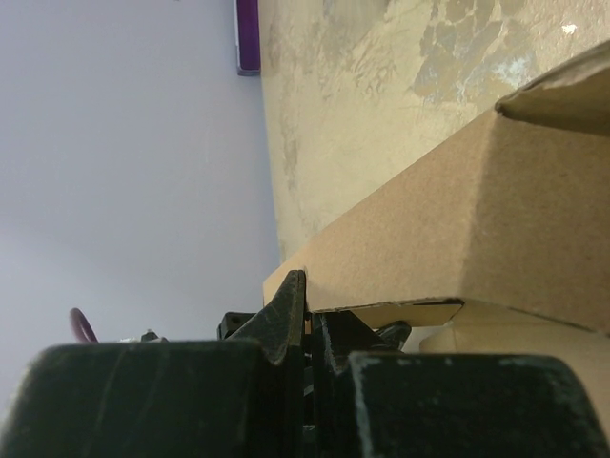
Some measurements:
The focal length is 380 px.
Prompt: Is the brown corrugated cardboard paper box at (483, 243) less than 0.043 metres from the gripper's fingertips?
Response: no

